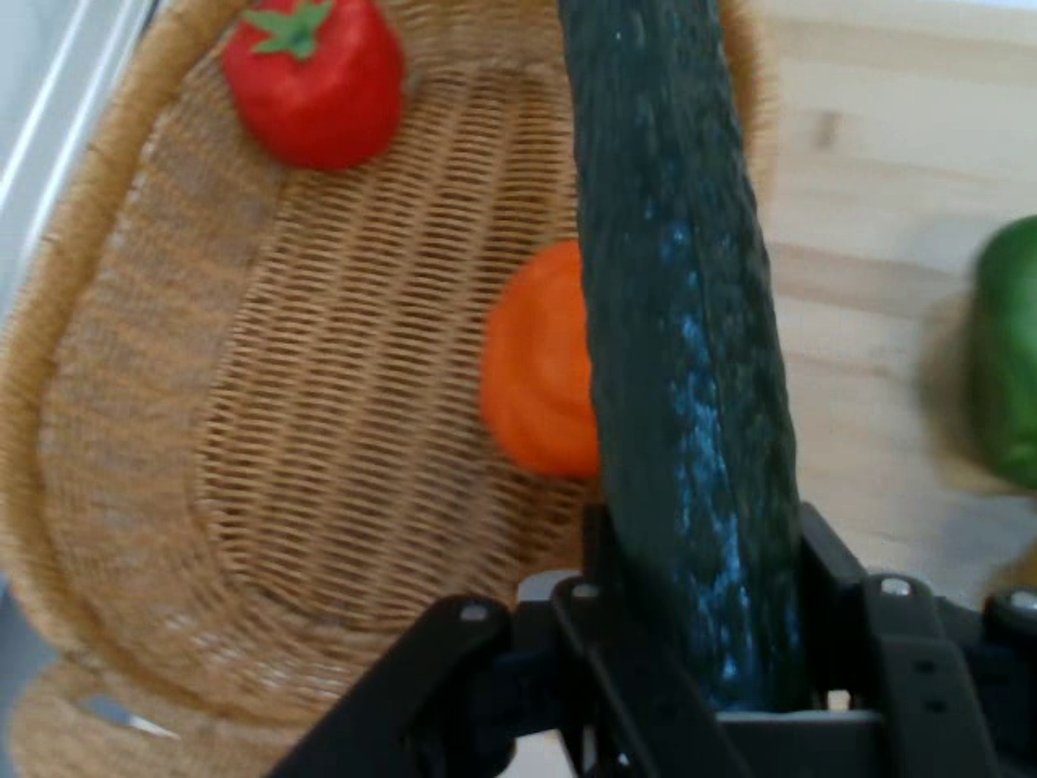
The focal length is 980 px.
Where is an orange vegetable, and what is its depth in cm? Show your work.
Pixel: (543, 381)
Edges: (525, 266), (543, 475)
Apparent size = √((543 - 525)² + (475 - 266)²) = 210 px
True size ≈ 7.2 cm
Depth = focal length × true size / apparent size = 980 × 7.2 / 210 = 33.6 cm
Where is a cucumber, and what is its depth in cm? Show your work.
Pixel: (681, 357)
Edges: (594, 365), (777, 342)
Apparent size = √((777 - 594)² + (365 - 342)²) = 184 px
True size ≈ 2.9 cm
Depth = focal length × true size / apparent size = 980 × 2.9 / 184 = 15.4 cm
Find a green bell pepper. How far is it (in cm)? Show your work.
Pixel: (1005, 357)
Edges: (999, 230), (999, 477)
Apparent size = 477 - 230 = 247 px
True size ≈ 8.2 cm
Depth = focal length × true size / apparent size = 980 × 8.2 / 247 = 32.5 cm
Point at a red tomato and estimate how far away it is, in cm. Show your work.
Pixel: (313, 78)
Edges: (229, 85), (402, 85)
Apparent size = 402 - 229 = 173 px
True size ≈ 7.5 cm
Depth = focal length × true size / apparent size = 980 × 7.5 / 173 = 42.5 cm
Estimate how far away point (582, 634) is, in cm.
12.1
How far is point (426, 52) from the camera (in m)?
0.467
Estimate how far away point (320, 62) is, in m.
0.402
